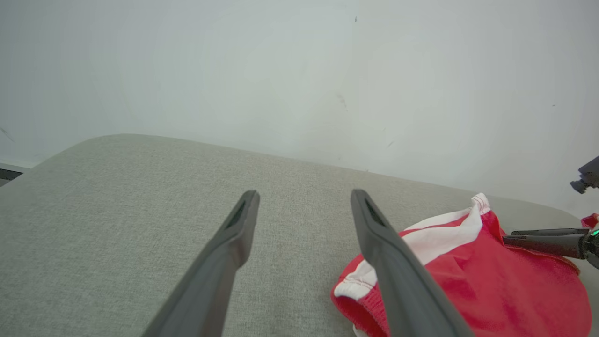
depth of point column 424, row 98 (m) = 0.517
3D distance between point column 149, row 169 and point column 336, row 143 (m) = 0.400
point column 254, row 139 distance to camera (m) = 0.561
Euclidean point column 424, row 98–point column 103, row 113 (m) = 0.765
